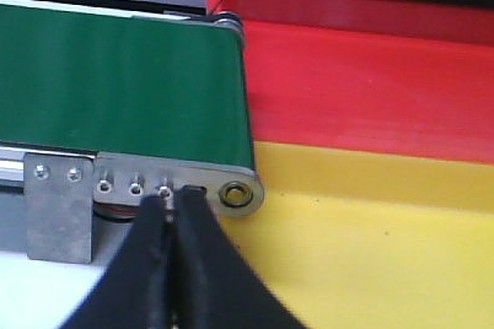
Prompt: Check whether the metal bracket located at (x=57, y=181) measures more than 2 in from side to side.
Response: No.

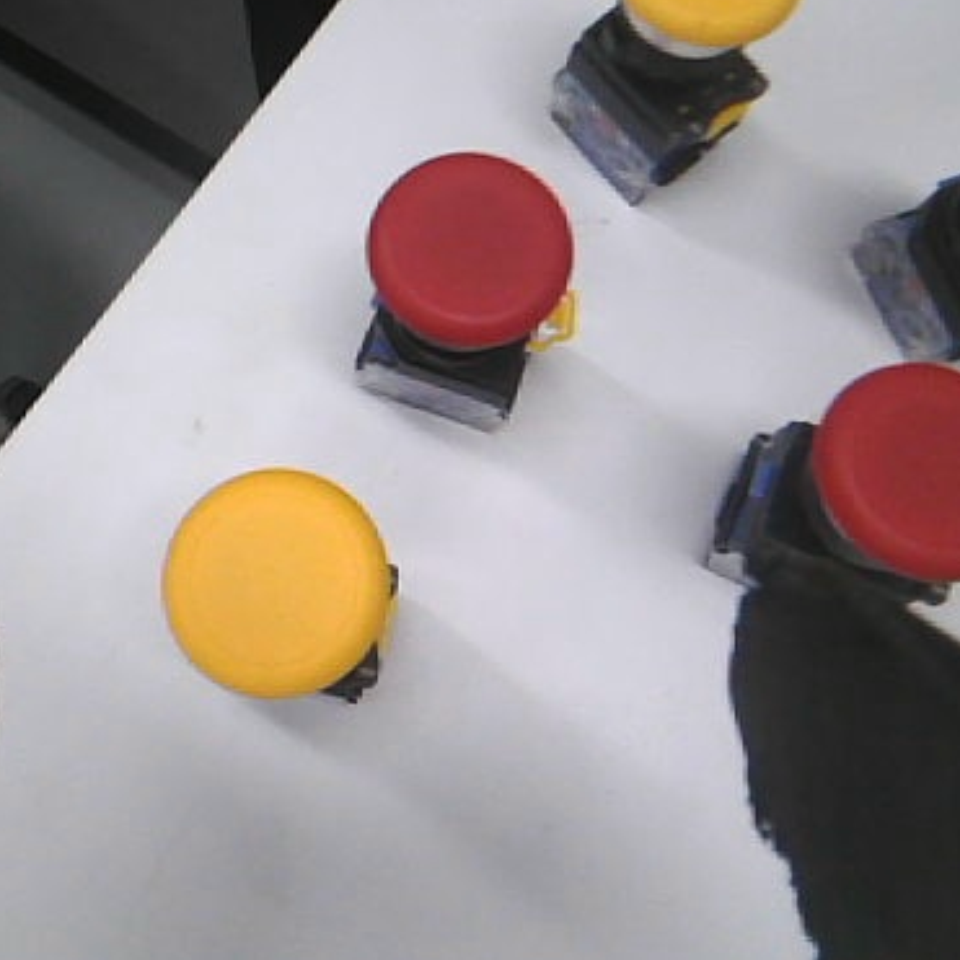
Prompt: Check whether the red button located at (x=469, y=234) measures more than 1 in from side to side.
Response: Yes.

